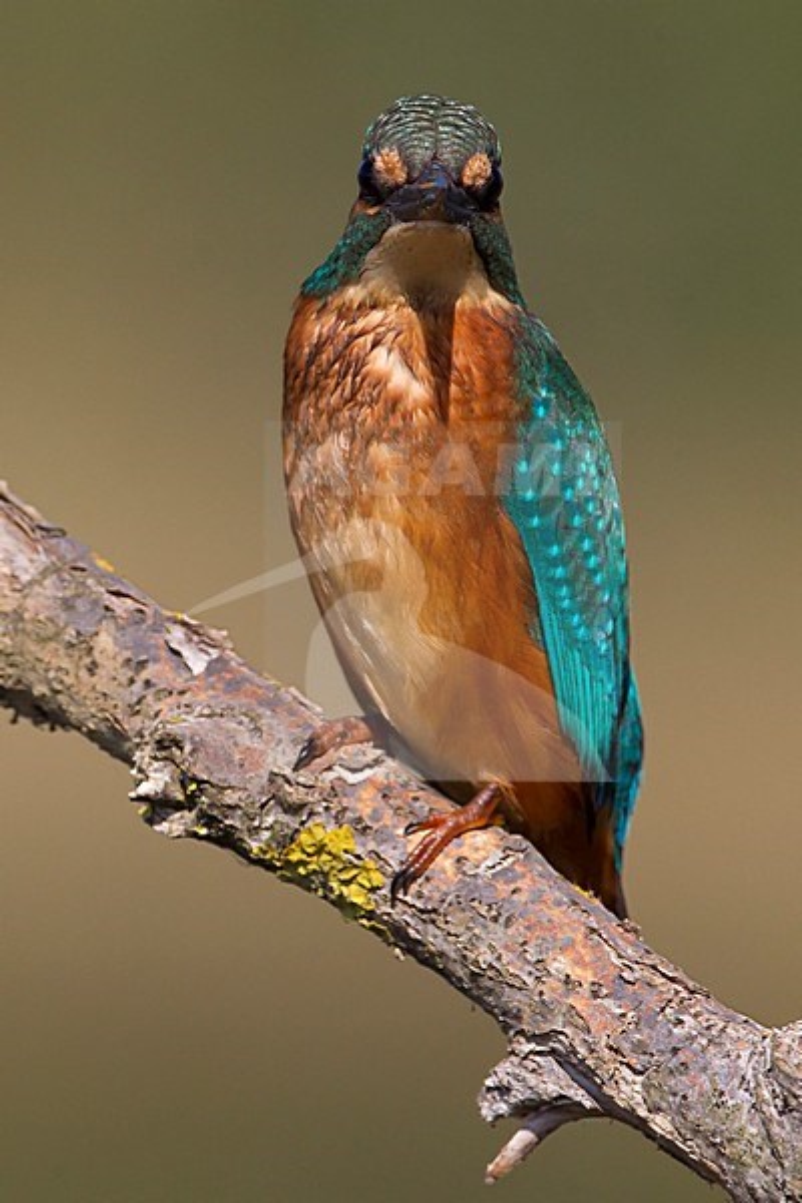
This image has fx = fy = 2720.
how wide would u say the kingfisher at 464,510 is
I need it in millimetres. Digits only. 49
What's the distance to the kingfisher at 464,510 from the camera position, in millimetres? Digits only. 412
